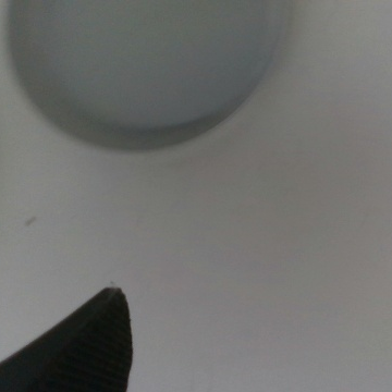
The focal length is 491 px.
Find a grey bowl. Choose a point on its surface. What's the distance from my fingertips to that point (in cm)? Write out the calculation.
Where the fingertips would meet: at (274, 331), depth ≈ 11.9 cm
Grey bowl: at (148, 65), depth ≈ 32.6 cm
Ahead = object depth - fingertip depth = 32.6 - 11.9 = 20.7 cm
Right of the fingertips ≈ -7.1 cm
Down from the fingertips ≈ -12.0 cm
Straight-line distance = sqrt(ahead^2 + right^2 + down^2) = sqrt(20.7^2 + (-7.1)^2 + (-12.0)^2) = 25.0 cm
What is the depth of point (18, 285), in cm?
31.3
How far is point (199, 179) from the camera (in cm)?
31.0
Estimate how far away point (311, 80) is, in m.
0.311
